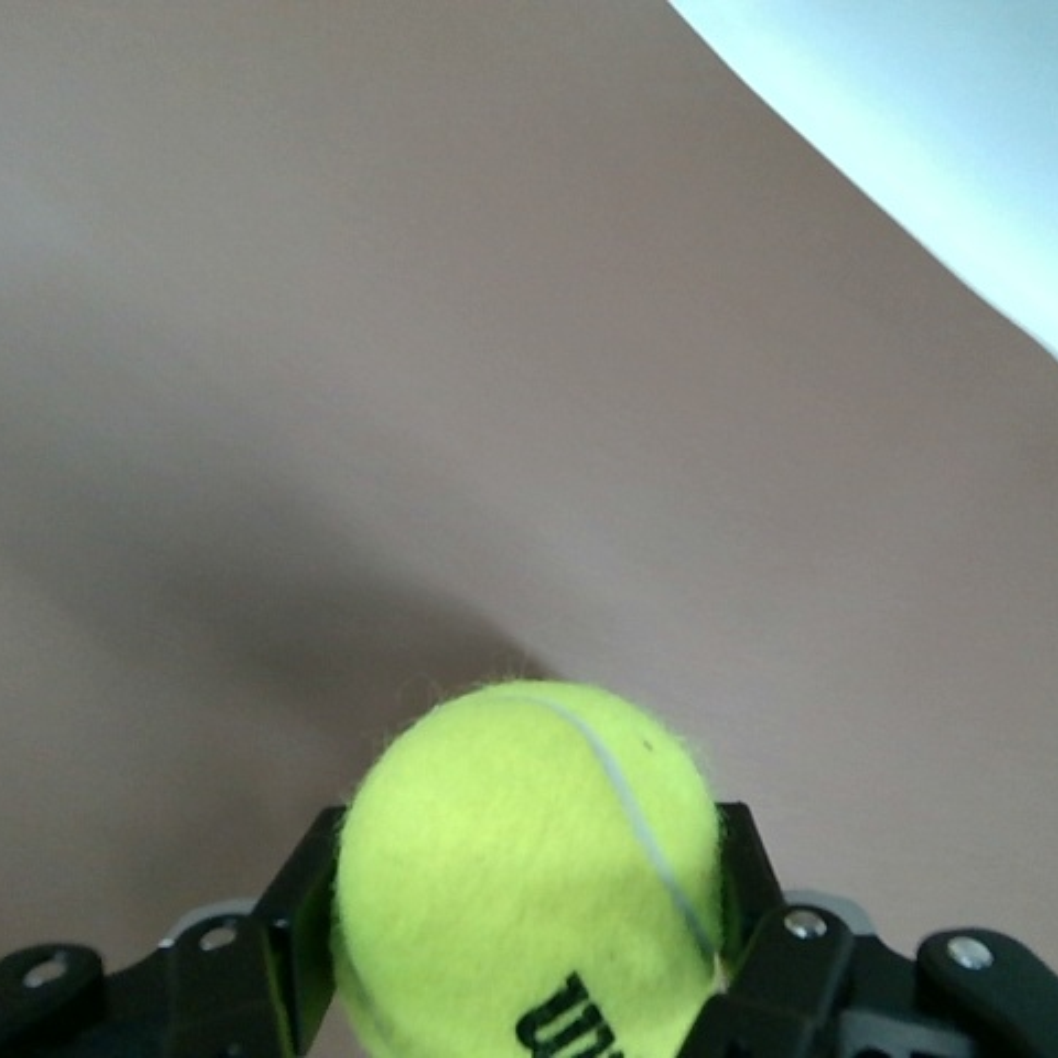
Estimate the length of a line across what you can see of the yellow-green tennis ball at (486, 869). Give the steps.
Physical span ~ 5.9 cm
Endpoints: (338, 869), (719, 869)
Apparent span = 719 - 338 = 381 px
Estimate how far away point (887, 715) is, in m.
0.230
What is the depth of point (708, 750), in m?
0.223
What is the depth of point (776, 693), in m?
0.227
